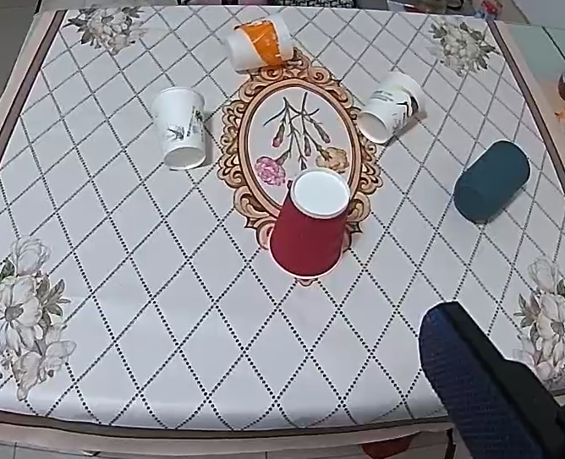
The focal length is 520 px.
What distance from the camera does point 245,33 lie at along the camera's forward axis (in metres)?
0.713

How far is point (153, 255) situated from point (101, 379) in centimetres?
15.7

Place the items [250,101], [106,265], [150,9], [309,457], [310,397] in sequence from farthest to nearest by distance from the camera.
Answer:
[309,457] > [150,9] > [250,101] > [106,265] > [310,397]

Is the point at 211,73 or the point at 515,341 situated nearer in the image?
the point at 515,341

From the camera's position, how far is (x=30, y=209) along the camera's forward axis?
591mm

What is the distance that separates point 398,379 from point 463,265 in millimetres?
173

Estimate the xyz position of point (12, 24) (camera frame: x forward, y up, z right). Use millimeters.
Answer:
(1876, 865, -1148)

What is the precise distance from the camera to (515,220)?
0.666 metres

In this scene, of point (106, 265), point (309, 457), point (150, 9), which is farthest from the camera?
point (309, 457)

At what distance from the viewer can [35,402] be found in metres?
0.468

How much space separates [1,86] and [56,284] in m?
1.487

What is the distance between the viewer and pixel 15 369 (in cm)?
48.2

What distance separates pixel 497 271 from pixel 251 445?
0.359 m

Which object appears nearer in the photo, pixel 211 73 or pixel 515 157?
pixel 515 157

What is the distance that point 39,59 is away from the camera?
0.738 m

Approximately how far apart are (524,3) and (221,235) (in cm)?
117.4

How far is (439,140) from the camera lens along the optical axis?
0.730 m

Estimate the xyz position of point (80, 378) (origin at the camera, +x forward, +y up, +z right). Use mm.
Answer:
(491, -159, -200)

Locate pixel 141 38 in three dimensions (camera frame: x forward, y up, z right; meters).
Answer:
(0.785, 0.311, -0.227)

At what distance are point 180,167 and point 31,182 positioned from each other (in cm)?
19.7

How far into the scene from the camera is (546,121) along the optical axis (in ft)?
2.562

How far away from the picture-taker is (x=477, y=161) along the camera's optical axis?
2.146 ft

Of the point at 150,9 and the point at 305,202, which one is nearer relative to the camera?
the point at 305,202
